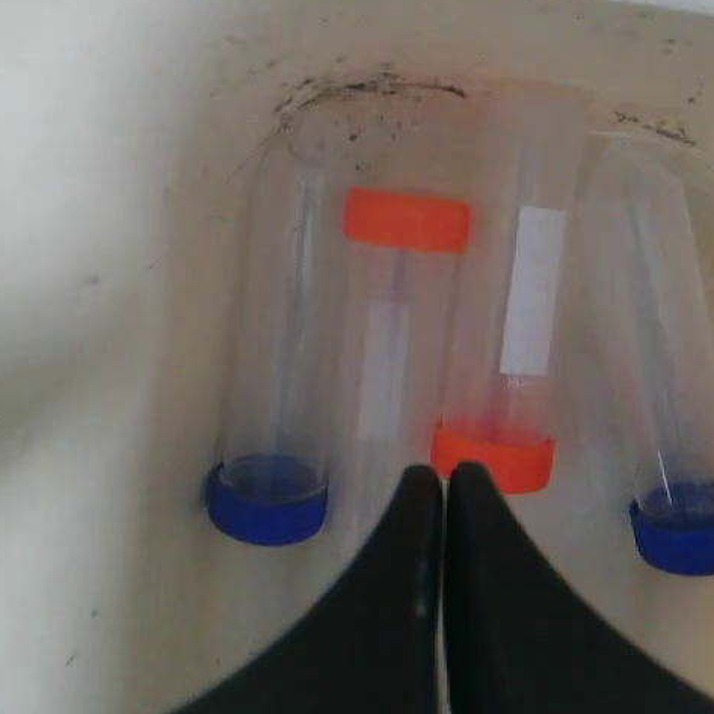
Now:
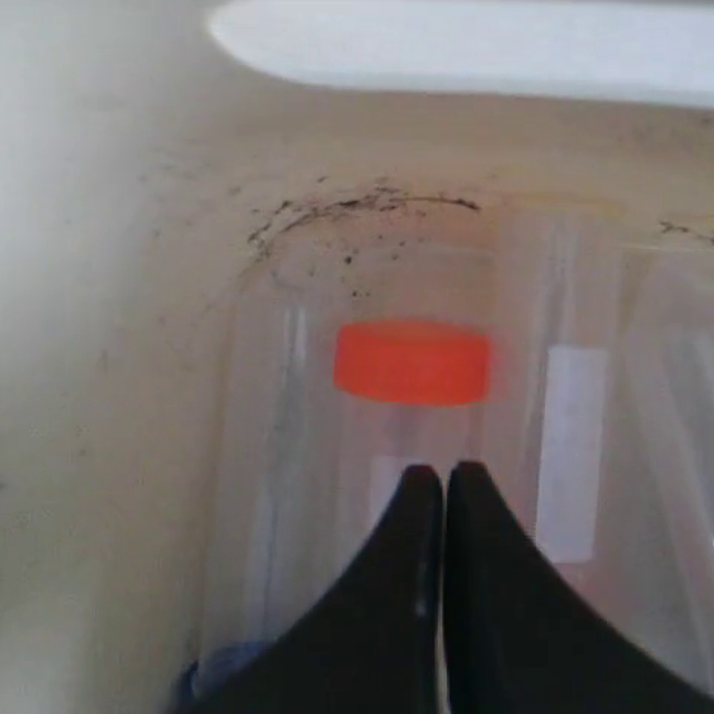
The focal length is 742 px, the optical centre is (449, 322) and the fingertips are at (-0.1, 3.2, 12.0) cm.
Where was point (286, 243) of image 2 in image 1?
[301, 118]
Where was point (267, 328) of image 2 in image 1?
[284, 192]
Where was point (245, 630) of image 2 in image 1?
[261, 443]
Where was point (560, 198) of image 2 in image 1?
[534, 87]
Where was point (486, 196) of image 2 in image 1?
[473, 84]
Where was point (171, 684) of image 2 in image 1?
[202, 477]
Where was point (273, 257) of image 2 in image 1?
[291, 130]
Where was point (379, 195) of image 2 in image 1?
[382, 80]
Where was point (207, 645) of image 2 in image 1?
[232, 450]
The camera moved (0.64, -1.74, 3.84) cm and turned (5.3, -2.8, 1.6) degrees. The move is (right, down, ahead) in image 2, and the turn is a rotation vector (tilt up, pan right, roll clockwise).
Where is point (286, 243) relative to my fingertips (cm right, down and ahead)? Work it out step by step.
Match in image 1: (301, 118)
Lens distortion: small
With the camera's turn undone = (301, 118) rotated by (-5.3, 2.8, -1.6) degrees = (336, 195)
Shift in x = 336 − 286 = 50 px
Pixels from centre = 336 − 449 = -113 px
Depth = (focal length × move right − pixels from centre × move ahead) / shift = (742 × 0.64 − (-113) × 3.84) / 50 = (474.88 − (-433.92)) / 50 = 908.8 / 50 = 18.2 cm
Right of the camera = (x − centre x) × depth / focal length = (286 − 449) × 18.2 / 742 = -4.0 cm
Down from the camera = (y − centre y) × depth / focal length = (243 − 322) × 18.2 / 742 = -1.9 cm
From the fingertips = (right, down, depth) − fingertips = (-4.0, -1.9, 18.2) − (-0.1, 3.2, 12.0) = (-3.9, -5.1, 6.2) cm
Between the fingers? no
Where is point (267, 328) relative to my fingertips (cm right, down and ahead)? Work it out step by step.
Match in image 1: (284, 192)
Lens distortion: small
With the camera's turn undone = (284, 192) rotated by (-5.3, 2.8, -1.6) degrees = (321, 267)
Shift in y = 267 − 328 = -61 px
Pixels from centre = 267 − 322 = -55 px
Depth = (focal length × move down − pixels from centre × move ahead) / shift = (742 × (-1.74) − (-55) × 3.84) / (-61) = (-1291.08 − (-211.2)) / (-61) = -1079.88 / (-61) = 17.7 cm
Right of the camera = (x − centre x) × depth / focal length = (267 − 449) × 17.7 / 742 = -4.3 cm
Down from the camera = (y − centre y) × depth / focal length = (328 − 322) × 17.7 / 742 = 0.1 cm
From the fingertips = (right, down, depth) − fingertips = (-4.3, 0.1, 17.7) − (-0.1, 3.2, 12.0) = (-4.2, -3.1, 5.7) cm
Between the fingers? no
